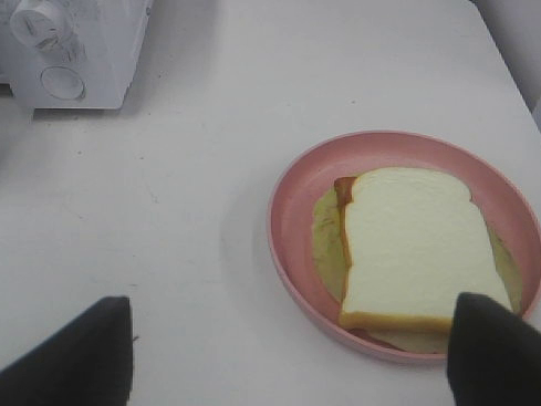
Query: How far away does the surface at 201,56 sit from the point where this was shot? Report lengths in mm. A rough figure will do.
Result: I'd say 603 mm.
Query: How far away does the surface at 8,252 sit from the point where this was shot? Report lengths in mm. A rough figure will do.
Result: I'd say 433 mm.
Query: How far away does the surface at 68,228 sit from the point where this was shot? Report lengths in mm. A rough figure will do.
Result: I'd say 449 mm.
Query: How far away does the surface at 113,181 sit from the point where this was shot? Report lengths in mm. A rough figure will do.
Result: I'd say 482 mm.
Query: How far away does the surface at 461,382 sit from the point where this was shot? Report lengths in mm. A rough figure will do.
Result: I'd say 115 mm.
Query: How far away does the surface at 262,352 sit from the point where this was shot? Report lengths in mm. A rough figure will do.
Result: I'd say 379 mm.
